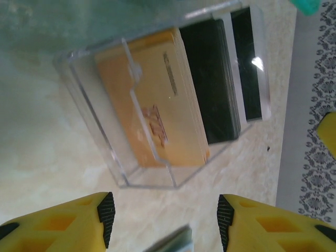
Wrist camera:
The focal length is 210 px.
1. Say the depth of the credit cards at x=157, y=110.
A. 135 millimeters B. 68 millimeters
A
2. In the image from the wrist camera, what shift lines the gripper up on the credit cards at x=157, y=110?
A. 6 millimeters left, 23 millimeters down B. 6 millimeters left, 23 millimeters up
B
